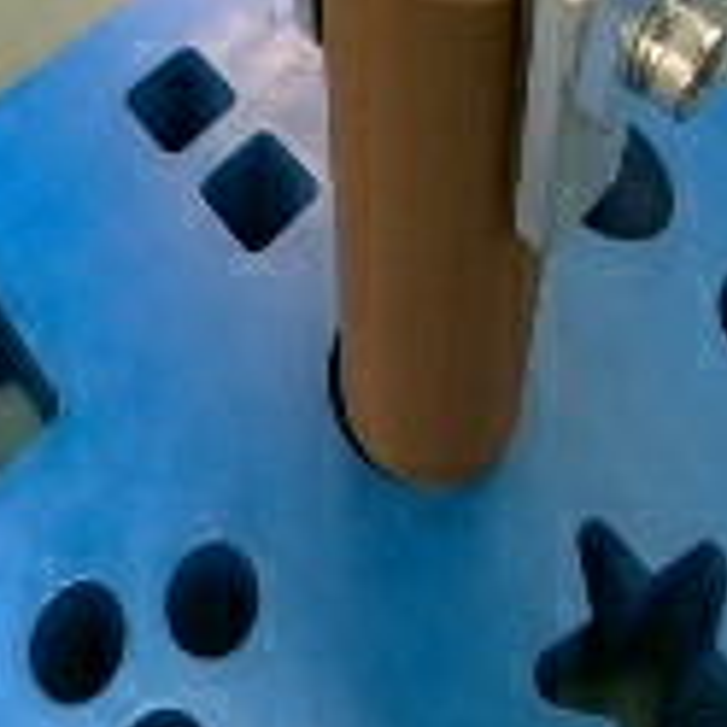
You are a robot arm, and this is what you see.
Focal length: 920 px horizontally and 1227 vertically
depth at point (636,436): 20.0 centimetres
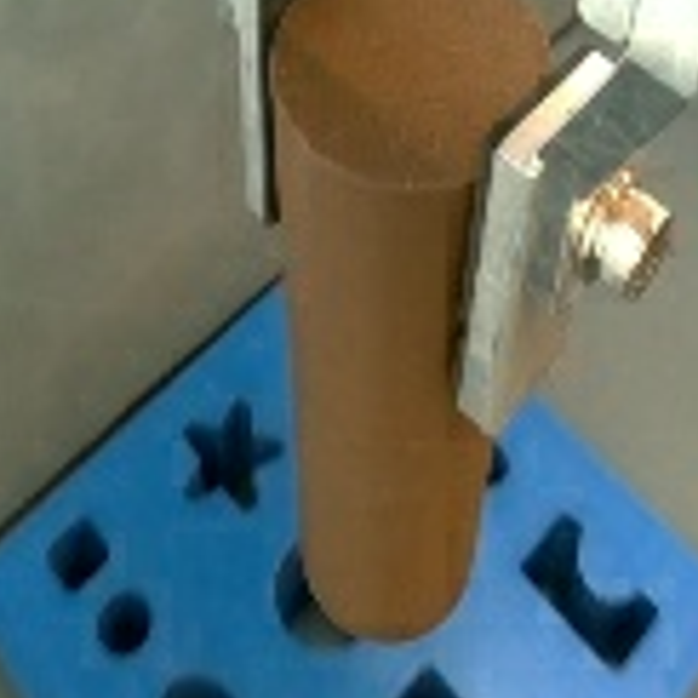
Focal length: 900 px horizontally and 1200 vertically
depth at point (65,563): 38.2 centimetres
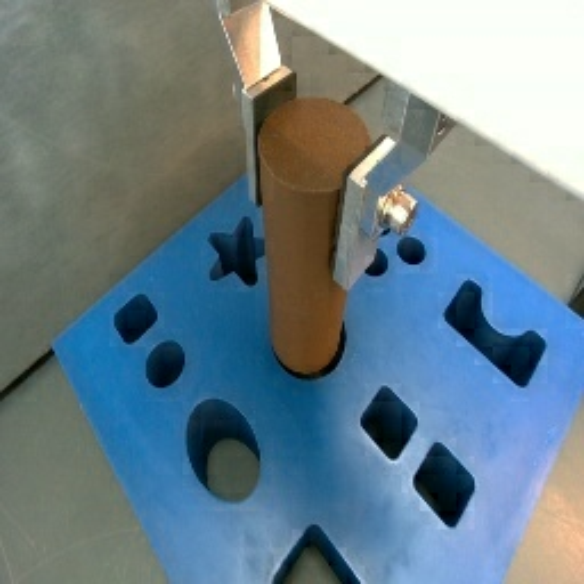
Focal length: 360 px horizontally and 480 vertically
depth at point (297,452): 17.7 centimetres
